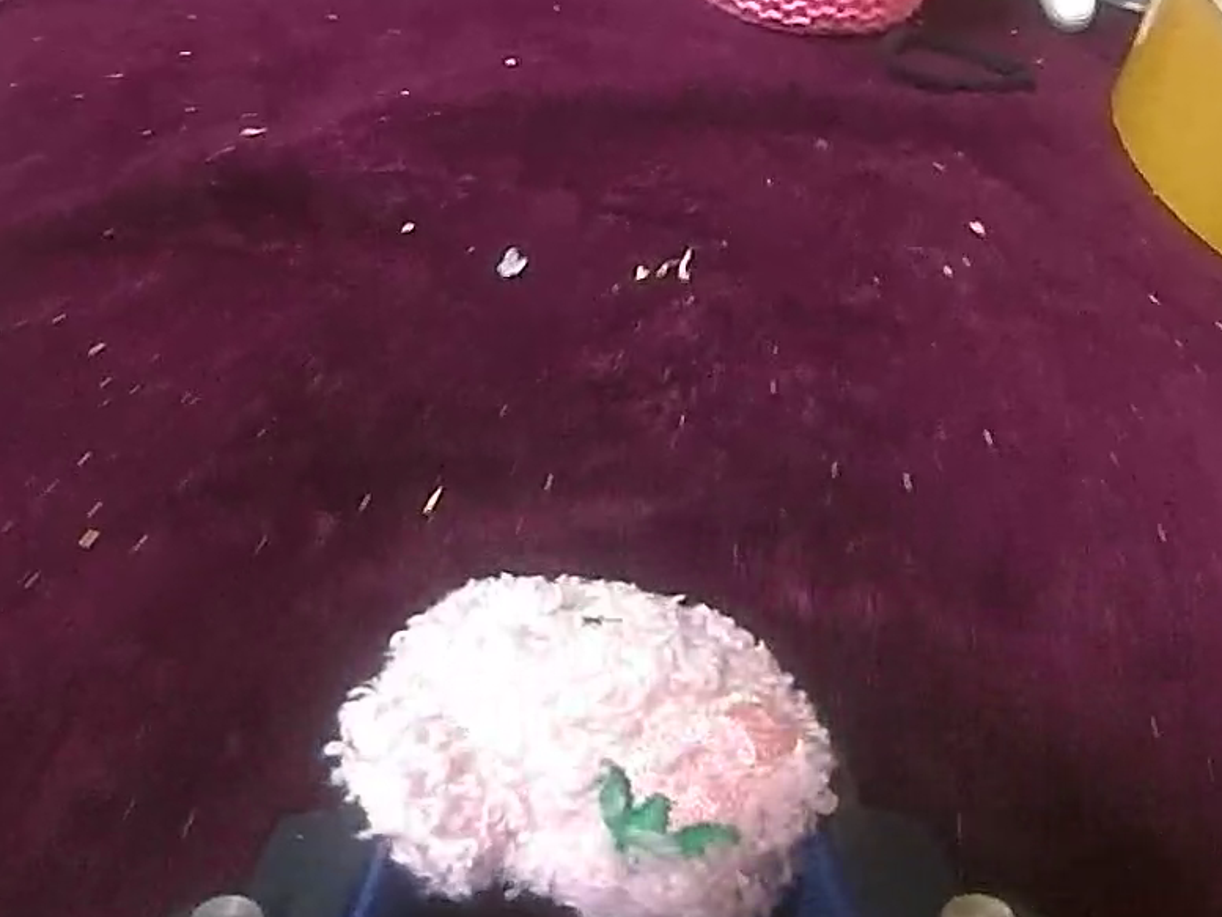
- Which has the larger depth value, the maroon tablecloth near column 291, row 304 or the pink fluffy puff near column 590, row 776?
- The maroon tablecloth.
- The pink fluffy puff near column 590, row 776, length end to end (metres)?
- ~0.055 metres.
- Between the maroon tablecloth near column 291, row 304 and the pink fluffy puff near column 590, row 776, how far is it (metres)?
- ~0.123 metres.
